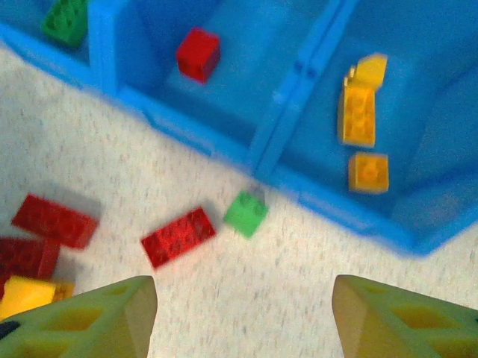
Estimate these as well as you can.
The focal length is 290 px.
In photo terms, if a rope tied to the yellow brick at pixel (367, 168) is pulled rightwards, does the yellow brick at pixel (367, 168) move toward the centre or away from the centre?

away from the centre

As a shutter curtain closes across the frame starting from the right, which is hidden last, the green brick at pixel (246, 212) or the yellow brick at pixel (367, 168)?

the green brick

